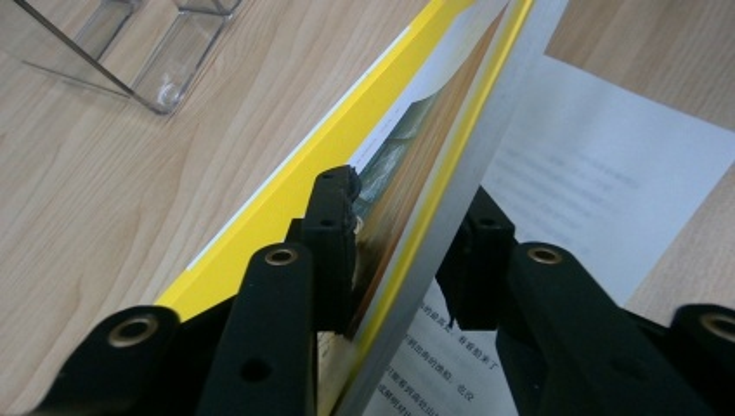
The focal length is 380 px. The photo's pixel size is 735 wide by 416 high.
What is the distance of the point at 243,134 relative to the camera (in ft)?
0.70

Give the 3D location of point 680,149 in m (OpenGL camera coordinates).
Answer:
(0.125, 0.023, -0.149)

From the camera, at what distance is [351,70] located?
0.21 metres

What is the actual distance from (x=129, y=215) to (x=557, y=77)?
0.24 m

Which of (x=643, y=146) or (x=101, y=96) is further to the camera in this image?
(x=101, y=96)

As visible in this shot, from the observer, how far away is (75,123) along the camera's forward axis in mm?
258

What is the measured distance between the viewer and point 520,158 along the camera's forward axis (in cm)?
16.5

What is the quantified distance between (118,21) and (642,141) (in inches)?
13.90

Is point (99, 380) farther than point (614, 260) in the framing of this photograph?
No

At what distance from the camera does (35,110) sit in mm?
277

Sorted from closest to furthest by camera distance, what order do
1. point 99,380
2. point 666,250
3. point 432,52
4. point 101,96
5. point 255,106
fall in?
point 99,380, point 666,250, point 432,52, point 255,106, point 101,96

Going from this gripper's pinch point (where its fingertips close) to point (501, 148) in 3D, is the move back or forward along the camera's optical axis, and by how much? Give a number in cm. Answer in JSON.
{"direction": "forward", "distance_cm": 6.2}

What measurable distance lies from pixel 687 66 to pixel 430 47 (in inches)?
4.46

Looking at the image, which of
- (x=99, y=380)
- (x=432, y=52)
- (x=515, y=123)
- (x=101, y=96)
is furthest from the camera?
(x=101, y=96)

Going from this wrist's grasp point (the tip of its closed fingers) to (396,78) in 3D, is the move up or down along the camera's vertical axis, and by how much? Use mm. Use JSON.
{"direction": "up", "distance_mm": 61}

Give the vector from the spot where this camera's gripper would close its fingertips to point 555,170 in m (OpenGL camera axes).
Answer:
(0.075, 0.011, -0.052)

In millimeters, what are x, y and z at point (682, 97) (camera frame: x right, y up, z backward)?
(131, 46, -156)

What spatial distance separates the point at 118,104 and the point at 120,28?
0.08 metres

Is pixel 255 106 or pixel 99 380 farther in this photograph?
pixel 255 106

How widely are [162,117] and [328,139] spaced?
0.13 metres

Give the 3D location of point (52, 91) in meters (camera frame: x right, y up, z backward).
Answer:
(-0.236, 0.088, -0.279)

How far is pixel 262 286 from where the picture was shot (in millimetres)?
67

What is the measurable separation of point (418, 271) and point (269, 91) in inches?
6.99

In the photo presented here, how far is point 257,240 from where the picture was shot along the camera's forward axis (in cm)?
16.5

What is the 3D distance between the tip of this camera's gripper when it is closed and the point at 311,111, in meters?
0.12

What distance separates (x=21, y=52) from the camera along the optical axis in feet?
0.86

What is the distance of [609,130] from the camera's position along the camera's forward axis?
15.9 cm
